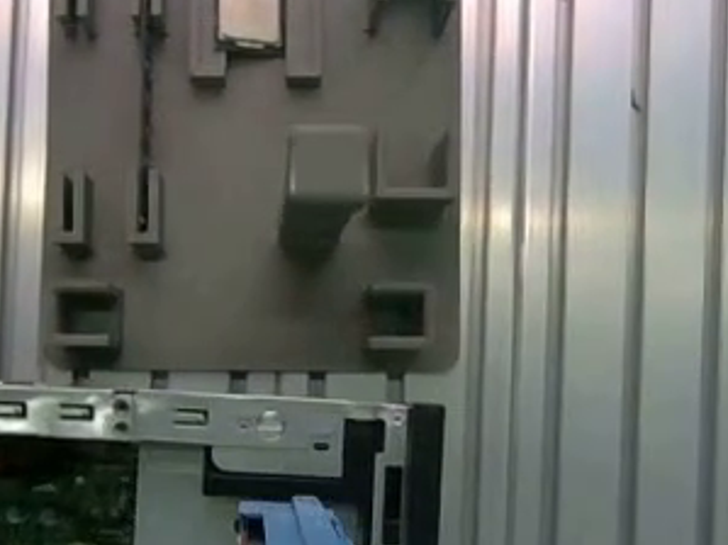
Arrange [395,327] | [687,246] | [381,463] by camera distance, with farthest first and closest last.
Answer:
[687,246]
[395,327]
[381,463]

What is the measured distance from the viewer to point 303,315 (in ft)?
1.591

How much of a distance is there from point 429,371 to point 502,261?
6.8cm

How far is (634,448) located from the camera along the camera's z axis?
502 millimetres

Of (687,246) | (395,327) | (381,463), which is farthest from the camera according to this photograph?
(687,246)

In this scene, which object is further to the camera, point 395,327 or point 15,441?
point 395,327

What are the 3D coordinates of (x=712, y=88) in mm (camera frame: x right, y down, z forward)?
(176, -92, 530)

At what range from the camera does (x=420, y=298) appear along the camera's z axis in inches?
18.13

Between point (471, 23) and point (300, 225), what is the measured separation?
0.164 meters

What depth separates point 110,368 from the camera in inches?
18.63

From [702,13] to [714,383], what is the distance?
0.624 ft

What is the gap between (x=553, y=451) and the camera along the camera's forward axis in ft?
1.633

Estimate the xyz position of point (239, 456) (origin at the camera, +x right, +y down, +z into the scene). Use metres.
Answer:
(-0.041, 0.061, 0.312)

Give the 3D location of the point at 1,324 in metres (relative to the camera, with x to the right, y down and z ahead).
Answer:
(-0.185, 0.026, 0.477)

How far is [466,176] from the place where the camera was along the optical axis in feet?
1.665

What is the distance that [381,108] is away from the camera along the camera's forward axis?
0.503m

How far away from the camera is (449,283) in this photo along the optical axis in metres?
0.496

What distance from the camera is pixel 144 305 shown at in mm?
477

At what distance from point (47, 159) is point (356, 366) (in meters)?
0.187

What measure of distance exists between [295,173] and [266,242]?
139 millimetres

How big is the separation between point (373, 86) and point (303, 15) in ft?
0.162

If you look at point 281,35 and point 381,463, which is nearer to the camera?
point 381,463
